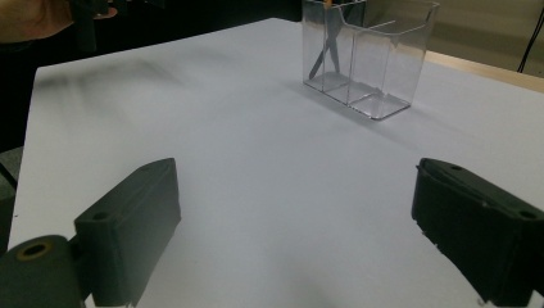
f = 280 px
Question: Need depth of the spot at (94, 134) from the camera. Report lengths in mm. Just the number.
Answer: 301

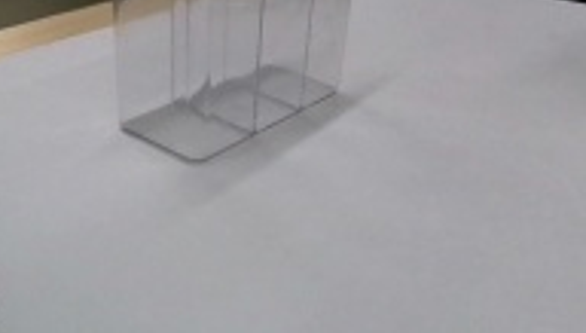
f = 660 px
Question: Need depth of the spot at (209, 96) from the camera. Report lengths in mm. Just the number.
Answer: 298

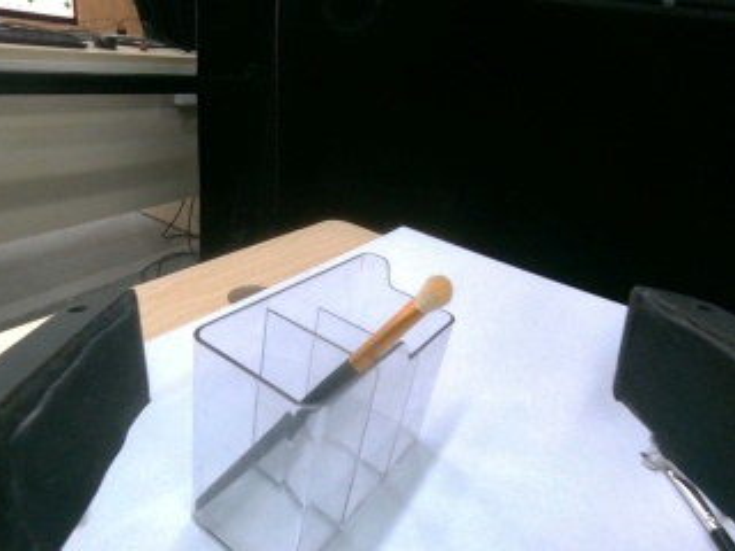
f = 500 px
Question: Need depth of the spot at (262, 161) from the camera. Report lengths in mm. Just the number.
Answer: 1452

